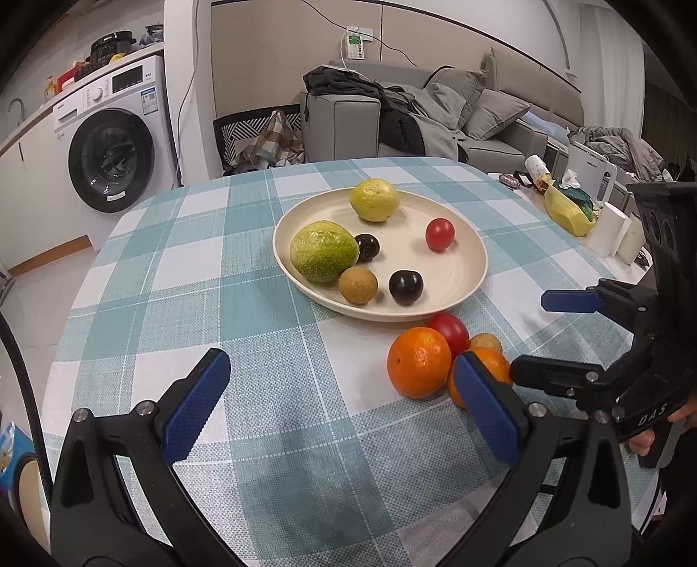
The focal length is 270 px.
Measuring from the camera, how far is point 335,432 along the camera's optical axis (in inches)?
5.29

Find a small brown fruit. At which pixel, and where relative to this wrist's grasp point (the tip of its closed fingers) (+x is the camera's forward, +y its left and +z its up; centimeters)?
(357, 285), offset (5.8, -1.2, 2.6)

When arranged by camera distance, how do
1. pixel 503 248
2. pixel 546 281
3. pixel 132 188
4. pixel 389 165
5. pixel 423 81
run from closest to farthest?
pixel 546 281 < pixel 503 248 < pixel 389 165 < pixel 132 188 < pixel 423 81

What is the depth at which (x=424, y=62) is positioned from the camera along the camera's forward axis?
1.340m

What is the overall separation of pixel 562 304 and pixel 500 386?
0.161 metres

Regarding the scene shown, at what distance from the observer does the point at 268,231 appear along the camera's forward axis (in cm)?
28.8

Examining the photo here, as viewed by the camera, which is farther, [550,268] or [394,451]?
[550,268]

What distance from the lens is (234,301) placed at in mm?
209

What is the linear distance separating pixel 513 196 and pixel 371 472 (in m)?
0.482

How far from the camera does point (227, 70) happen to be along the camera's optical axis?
43.97 inches

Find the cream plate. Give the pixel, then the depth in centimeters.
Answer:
[473,266], 22.4 centimeters

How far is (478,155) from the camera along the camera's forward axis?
1.092 meters

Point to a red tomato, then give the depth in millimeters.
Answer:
[439,234], 242 millimeters

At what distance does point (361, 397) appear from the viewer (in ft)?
0.497

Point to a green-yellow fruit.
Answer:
(323,251)

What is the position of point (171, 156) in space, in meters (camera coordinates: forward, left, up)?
(0.902, 0.730, 0.500)

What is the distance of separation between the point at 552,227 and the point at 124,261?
2.000ft

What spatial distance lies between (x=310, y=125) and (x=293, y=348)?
4.124 feet

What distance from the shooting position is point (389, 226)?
0.947ft

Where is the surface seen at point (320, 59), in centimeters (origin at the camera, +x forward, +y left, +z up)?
(122.5, 12.4, 127.0)

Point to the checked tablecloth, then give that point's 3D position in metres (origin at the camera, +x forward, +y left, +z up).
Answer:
(244, 279), at (0.229, 0.086, -0.006)

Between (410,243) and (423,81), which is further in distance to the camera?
(423,81)
